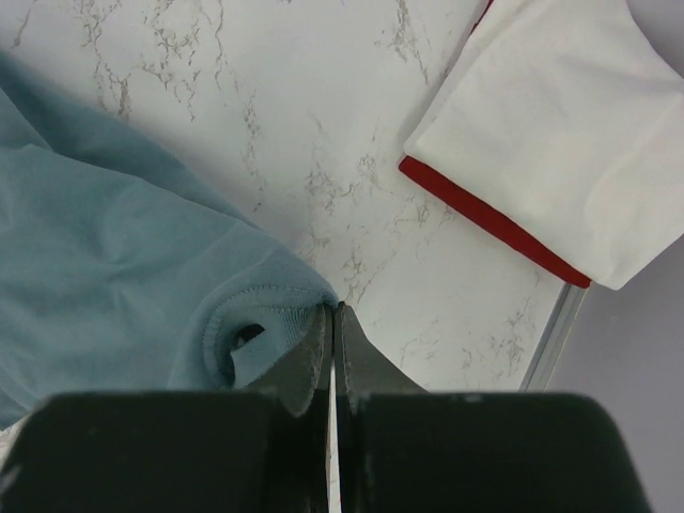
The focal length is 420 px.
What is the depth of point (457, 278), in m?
0.398
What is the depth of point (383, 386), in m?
0.079
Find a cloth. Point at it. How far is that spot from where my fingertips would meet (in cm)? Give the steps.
Where the fingertips would meet: pixel (334, 315), depth ~ 14.9 cm
Cloth: pixel (549, 136), depth ~ 33.8 cm
Forward = object depth - fingertip depth = 33.8 - 14.9 = 18.9 cm
Right of the fingertips ~ 17.3 cm
Down from the fingertips ~ -12.0 cm
Total distance = sqrt(forward**2 + right**2 + down**2) = sqrt(18.9**2 + 17.3**2 + (-12.0)**2) = 28.3 cm
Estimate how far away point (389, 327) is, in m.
0.383
